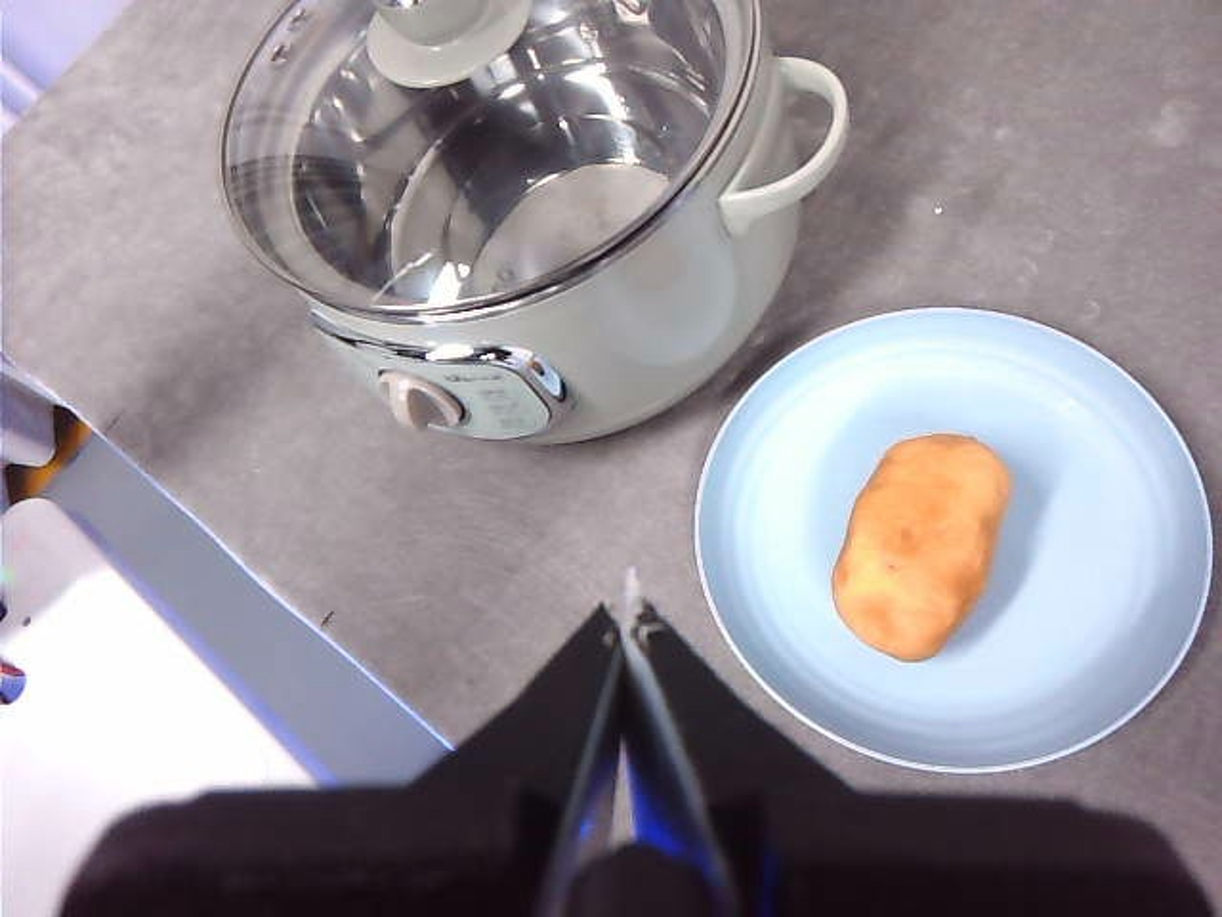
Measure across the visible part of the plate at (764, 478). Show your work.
Actual size ≈ 19.8 cm
Edge pixels: (953, 308), (953, 772)
Apparent size = 772 − 308 = 464 px
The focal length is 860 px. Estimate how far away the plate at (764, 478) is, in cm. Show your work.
Depth = focal length × actual size / apparent size = 860 × 19.8 / 464 = 36.7 cm
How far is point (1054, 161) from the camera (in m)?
0.432
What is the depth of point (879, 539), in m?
0.329
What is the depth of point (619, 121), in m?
0.466
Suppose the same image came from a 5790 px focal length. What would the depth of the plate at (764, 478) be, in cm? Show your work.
Depth = focal length × actual size / apparent size = 5790 × 19.8 / 464 = 247.1 cm
